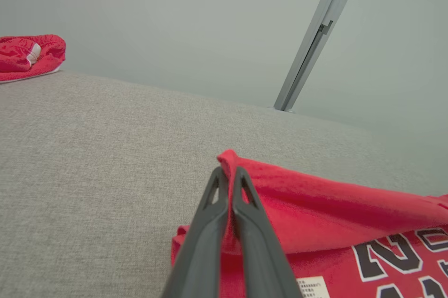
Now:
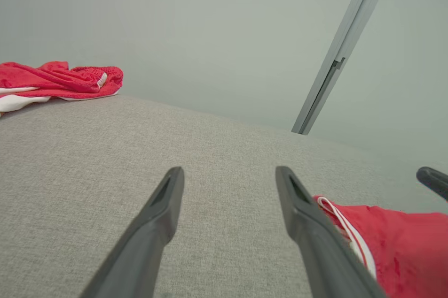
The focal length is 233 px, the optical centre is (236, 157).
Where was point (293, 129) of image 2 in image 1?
[275, 104]
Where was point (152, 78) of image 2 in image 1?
[109, 47]
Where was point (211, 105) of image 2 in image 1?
[183, 79]
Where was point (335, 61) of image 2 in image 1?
[322, 25]
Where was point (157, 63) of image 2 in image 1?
[114, 28]
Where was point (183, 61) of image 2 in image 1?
[146, 26]
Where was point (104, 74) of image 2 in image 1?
[35, 45]
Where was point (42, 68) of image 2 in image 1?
out of view
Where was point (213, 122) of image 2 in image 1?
[184, 103]
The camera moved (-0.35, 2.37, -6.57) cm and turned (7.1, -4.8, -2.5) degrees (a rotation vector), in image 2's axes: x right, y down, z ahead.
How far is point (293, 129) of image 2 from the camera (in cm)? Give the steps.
Same point in image 1: (275, 104)
Lens distortion: small
Without the rotation = (275, 104) rotated by (-7.1, 4.8, 2.5) degrees = (296, 135)
Shift in y = 135 - 129 = 6 px, too small to triangulate
Depth by eye ~ 78.9 cm
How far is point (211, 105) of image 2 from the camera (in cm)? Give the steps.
Same point in image 1: (183, 79)
Lens distortion: small
Without the rotation = (183, 79) rotated by (-7.1, 4.8, 2.5) degrees = (207, 109)
Shift in x = 207 - 211 = -4 px, too small to triangulate
Depth by eye ~ 72.3 cm
